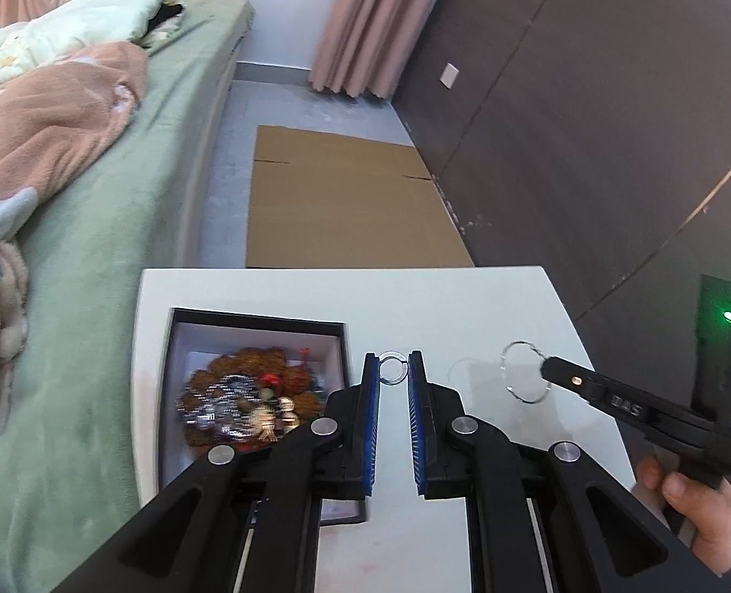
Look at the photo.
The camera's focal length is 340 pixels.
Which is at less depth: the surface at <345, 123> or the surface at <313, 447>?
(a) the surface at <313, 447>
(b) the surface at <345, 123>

(a) the surface at <313, 447>

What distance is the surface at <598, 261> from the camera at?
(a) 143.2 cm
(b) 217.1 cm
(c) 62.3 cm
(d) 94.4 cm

(c) 62.3 cm

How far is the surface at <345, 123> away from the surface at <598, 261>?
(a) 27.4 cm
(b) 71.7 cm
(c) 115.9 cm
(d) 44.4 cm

(c) 115.9 cm

